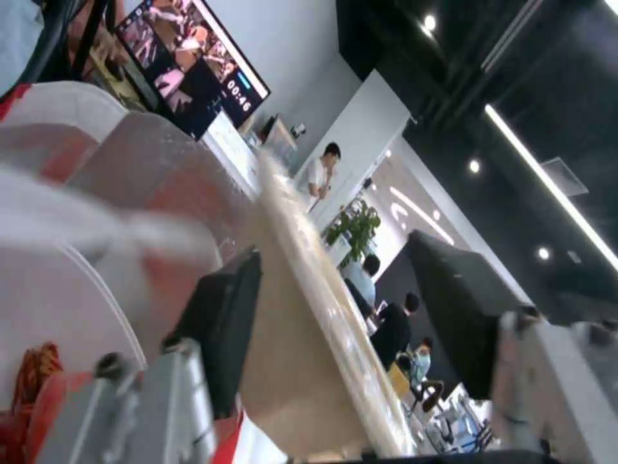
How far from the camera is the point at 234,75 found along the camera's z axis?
1.378 m

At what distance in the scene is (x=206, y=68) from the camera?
1375mm

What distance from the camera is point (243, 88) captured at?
1371mm

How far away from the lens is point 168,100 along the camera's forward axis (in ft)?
4.431

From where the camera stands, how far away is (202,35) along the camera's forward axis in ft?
4.579

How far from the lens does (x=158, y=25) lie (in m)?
1.387

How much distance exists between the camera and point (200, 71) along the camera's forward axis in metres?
1.372

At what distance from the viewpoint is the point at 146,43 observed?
137.6 centimetres
